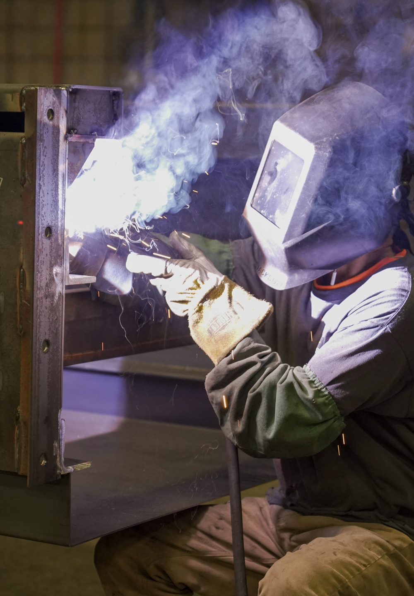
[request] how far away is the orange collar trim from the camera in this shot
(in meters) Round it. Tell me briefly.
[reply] Looks like 1.6 meters.
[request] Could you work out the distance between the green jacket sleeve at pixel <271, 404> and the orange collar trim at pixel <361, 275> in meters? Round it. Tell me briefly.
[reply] Somewhere around 0.3 meters.
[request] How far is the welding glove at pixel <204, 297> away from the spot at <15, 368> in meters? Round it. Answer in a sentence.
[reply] It's about 0.3 meters.
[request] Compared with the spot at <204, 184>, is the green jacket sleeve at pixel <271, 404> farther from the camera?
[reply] No
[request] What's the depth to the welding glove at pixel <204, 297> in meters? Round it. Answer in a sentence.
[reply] That's 1.5 meters.
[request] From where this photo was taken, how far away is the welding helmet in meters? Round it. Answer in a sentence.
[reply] Its depth is about 1.5 meters.
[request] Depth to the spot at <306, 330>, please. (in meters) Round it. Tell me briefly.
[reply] Roughly 1.7 meters.
